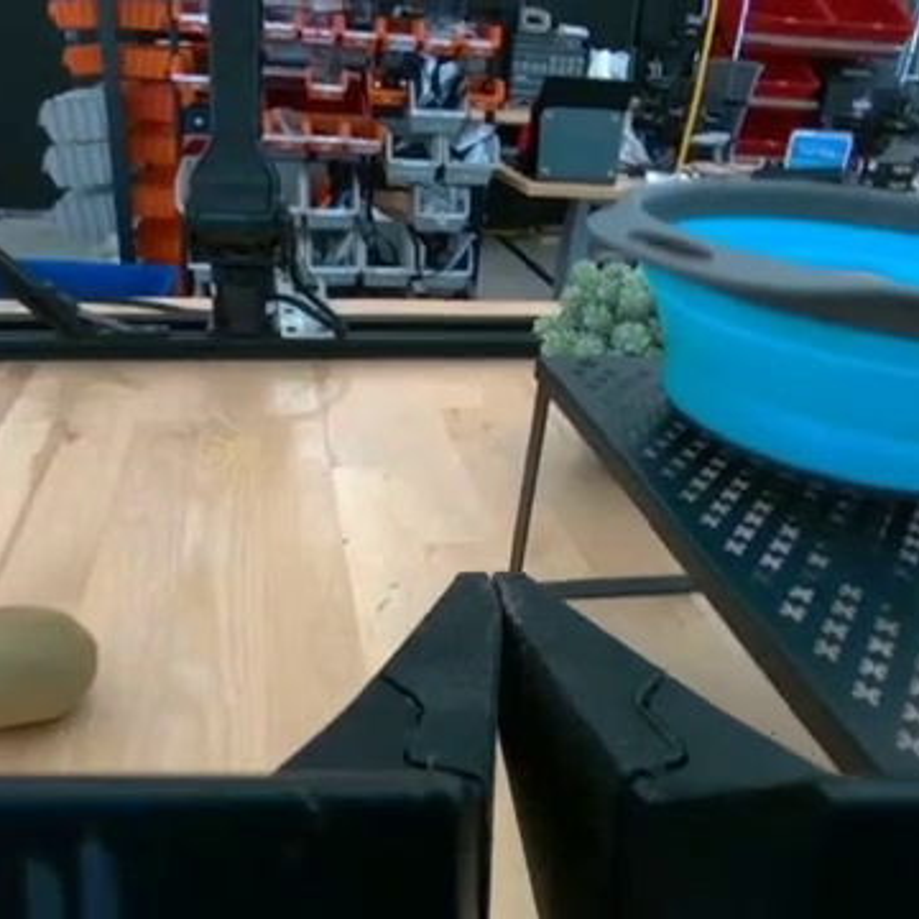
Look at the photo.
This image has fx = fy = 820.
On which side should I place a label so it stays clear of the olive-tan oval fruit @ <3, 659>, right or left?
Right
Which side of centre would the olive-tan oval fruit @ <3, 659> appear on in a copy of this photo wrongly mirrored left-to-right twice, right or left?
Left
